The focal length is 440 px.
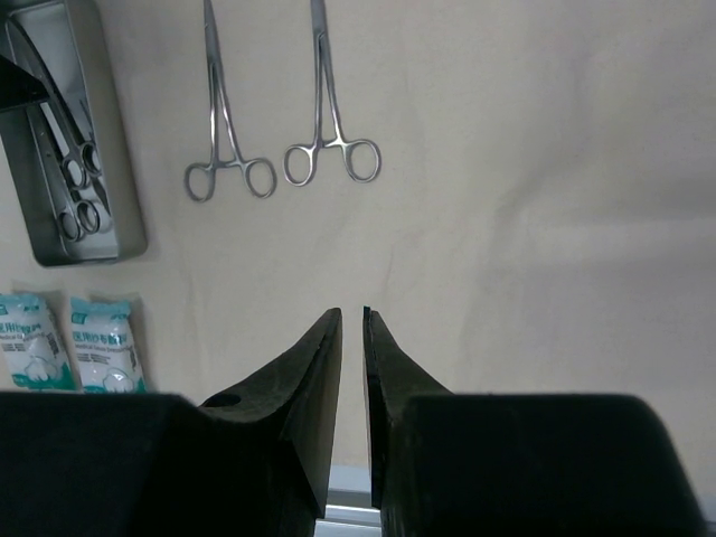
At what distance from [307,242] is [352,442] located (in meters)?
0.167

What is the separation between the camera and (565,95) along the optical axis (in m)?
0.264

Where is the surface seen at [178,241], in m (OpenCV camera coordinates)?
(-0.150, -0.020, 0.349)

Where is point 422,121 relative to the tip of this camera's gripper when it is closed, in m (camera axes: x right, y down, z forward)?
(0.041, -0.113, 0.137)

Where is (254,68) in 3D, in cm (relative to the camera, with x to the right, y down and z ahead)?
(-7.8, -13.7, 30.4)

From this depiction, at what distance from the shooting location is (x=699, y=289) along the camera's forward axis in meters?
0.271

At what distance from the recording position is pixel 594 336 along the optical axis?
0.293 meters

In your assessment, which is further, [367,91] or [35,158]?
[35,158]

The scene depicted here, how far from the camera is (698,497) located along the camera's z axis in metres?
0.300

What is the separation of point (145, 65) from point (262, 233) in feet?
0.492

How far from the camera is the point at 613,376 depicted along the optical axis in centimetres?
29.6

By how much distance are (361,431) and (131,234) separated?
24.0cm

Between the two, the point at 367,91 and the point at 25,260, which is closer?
the point at 367,91

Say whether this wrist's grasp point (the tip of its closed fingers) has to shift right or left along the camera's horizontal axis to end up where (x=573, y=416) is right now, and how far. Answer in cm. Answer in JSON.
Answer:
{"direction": "right", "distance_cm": 2.1}

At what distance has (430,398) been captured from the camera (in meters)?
0.034

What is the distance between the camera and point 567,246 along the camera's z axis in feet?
0.930

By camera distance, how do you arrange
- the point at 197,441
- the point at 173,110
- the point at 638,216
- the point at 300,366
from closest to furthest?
1. the point at 197,441
2. the point at 300,366
3. the point at 638,216
4. the point at 173,110

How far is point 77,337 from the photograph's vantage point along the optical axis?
368mm

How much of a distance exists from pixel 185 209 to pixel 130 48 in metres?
0.123

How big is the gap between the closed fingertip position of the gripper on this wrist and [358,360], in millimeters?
196

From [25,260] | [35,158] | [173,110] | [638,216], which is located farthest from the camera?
[25,260]

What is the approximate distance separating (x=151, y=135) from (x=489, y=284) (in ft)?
0.901

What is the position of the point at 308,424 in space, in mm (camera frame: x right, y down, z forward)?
(-11, 30, 83)

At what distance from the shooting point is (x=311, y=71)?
296 millimetres

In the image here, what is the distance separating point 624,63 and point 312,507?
0.931ft

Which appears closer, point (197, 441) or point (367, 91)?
point (197, 441)

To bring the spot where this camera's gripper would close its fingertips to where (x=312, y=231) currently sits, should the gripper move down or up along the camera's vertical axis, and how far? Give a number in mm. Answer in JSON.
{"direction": "up", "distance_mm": 44}
